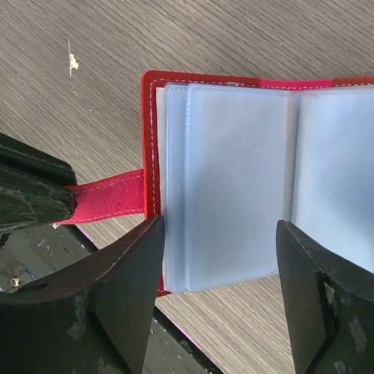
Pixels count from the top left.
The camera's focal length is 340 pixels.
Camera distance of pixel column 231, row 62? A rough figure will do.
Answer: around 18 centimetres
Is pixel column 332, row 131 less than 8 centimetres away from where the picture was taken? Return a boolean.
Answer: false
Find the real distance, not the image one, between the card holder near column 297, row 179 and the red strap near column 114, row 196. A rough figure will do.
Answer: around 9 centimetres
